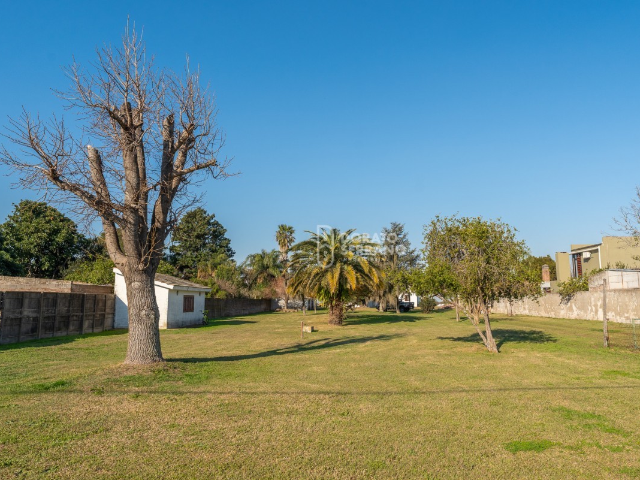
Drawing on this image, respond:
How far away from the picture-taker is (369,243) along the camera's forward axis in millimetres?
29469

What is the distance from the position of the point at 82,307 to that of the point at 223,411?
17.3 metres

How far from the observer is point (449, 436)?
5.61m

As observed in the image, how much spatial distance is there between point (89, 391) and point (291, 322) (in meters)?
23.6

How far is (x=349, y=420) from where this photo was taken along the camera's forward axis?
6.47 meters

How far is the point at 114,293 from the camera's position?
2564 cm

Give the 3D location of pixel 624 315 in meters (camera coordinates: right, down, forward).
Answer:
(19.49, 4.84, 25.60)

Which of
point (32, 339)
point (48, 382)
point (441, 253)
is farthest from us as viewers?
point (32, 339)

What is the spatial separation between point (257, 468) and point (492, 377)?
6.81 m

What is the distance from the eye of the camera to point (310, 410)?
7.05 meters

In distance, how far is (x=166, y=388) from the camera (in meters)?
8.74

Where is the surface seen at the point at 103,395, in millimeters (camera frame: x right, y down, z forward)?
(-3848, 2798, 8096)

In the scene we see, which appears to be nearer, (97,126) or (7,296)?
(97,126)

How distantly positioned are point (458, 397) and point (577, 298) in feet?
94.3

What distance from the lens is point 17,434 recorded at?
588cm

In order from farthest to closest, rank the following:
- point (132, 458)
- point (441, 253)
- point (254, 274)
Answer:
point (254, 274) > point (441, 253) > point (132, 458)

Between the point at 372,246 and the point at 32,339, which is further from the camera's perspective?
the point at 372,246

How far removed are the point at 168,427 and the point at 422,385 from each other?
5.03 metres

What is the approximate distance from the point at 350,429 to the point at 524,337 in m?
15.2

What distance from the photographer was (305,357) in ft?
43.8

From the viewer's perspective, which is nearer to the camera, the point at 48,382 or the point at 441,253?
the point at 48,382

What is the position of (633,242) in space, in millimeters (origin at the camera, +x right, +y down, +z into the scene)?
(25817, 215, 33027)

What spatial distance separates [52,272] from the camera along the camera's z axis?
1731 inches
